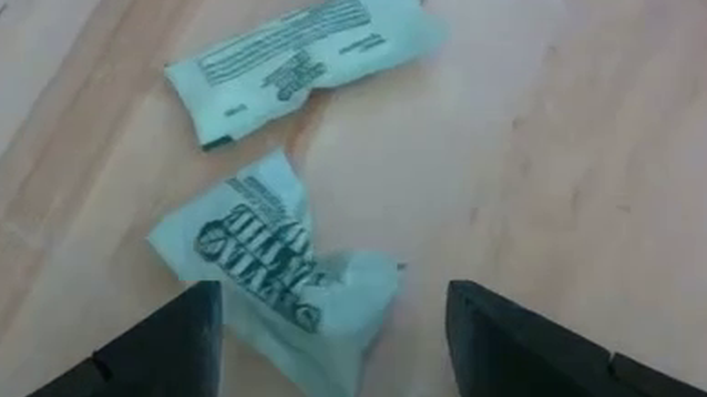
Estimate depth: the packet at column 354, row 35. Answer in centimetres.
The depth is 14.2 centimetres.

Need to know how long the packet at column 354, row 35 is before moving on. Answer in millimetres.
Roughly 62 millimetres at its longest.

